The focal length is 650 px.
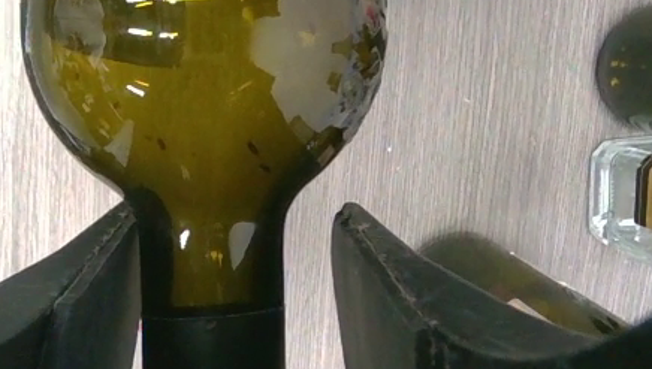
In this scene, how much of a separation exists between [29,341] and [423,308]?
0.049m

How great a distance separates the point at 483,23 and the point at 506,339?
0.311 metres

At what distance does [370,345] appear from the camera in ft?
0.343

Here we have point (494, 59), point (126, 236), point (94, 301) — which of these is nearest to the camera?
point (94, 301)

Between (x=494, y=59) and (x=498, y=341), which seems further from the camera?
(x=494, y=59)

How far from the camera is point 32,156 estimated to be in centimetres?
31.1

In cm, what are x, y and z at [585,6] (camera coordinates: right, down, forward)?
(14.4, -10.0, 37.4)

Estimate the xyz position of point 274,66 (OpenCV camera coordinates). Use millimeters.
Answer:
(-9, -21, 112)

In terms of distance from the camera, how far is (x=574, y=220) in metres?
0.405

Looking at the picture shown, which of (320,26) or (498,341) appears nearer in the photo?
(498,341)

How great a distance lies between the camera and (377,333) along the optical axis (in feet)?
0.324

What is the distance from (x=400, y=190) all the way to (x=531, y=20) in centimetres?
11.9

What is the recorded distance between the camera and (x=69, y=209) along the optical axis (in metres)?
0.322

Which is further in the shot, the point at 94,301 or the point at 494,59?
the point at 494,59

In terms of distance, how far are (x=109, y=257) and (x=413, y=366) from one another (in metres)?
0.054

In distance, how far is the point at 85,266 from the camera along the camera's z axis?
9.9 cm

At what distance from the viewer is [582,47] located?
0.379 metres

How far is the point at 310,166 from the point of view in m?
0.127

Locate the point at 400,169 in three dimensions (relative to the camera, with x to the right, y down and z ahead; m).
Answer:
(0.040, -0.009, 0.366)

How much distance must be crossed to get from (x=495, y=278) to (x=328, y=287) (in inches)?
3.68

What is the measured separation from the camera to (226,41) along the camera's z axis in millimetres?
108

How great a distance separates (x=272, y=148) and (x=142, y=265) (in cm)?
3.6

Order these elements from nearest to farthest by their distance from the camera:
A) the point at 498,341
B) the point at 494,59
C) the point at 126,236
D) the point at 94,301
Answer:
the point at 498,341
the point at 94,301
the point at 126,236
the point at 494,59
